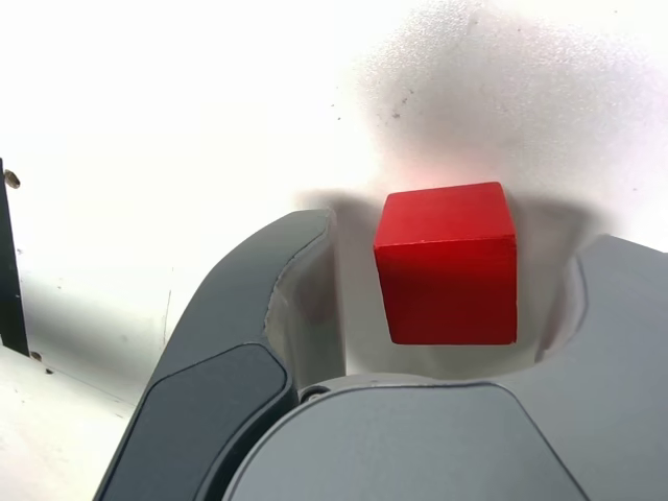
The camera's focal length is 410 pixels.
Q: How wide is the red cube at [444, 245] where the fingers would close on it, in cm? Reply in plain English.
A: The red cube at [444, 245] is approximately 3.7 centimetres in width.
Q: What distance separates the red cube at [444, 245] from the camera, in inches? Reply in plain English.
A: From the lens, the red cube at [444, 245] is about 4.3 inches away.
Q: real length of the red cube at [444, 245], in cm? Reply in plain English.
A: In real life, the red cube at [444, 245] is about 5.3 centimetres long.
